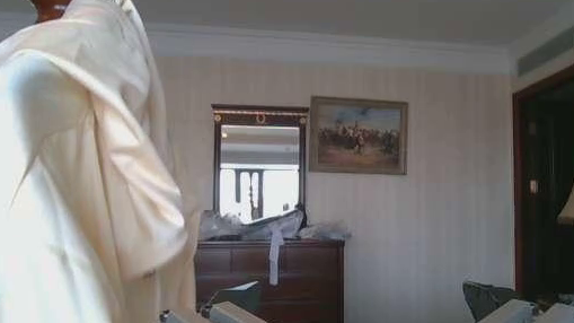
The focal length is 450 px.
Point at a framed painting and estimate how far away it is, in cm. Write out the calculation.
Pixel: (358, 137)
Opposite edges: (310, 133), (406, 137)
Apparent span = √((406 - 310)² + (137 - 133)²) = 96 px
Physical span ≈ 80.4 cm
Distance = focal length × physical span / apparent span = 450 × 80.4 / 96 = 376.9 cm
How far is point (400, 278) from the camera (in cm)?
366.0
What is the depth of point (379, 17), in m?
3.304
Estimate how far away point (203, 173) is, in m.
3.452
